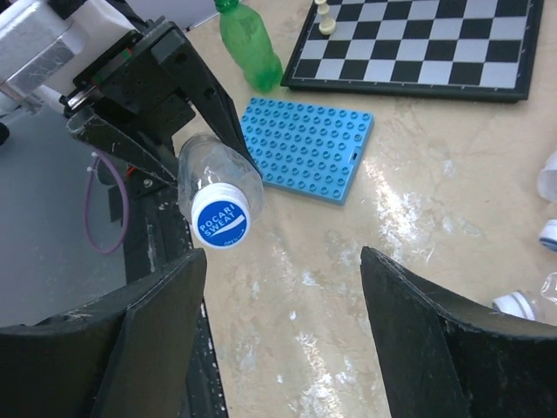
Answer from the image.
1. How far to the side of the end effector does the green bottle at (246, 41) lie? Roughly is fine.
0.05 m left
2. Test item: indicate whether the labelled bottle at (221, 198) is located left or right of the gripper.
Left
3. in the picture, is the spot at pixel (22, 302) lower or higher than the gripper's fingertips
Lower
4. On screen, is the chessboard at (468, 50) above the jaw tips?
Yes
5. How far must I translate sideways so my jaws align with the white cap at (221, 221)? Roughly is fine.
0.03 m left
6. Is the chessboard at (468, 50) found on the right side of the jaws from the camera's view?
Yes
